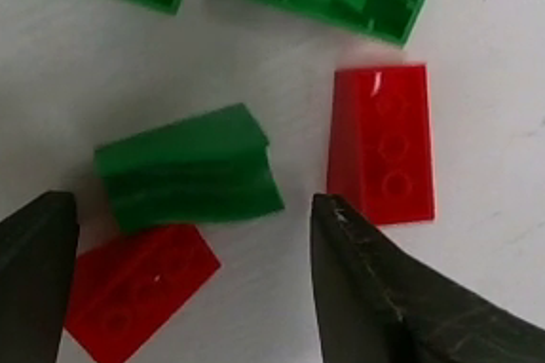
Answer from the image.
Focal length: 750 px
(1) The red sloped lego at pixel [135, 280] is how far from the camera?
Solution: 15 centimetres
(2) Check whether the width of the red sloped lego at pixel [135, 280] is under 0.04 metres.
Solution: Yes
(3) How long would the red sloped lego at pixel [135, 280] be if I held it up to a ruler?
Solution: 3 centimetres
